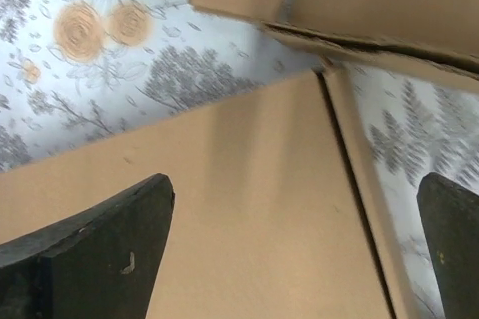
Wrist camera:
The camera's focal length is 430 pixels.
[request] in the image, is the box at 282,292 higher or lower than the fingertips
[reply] lower
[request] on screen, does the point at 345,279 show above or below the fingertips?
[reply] below
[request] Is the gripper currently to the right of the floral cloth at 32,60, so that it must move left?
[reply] yes
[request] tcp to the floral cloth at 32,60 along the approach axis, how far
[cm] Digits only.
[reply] 15.4
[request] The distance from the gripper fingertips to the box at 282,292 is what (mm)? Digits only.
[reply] 94
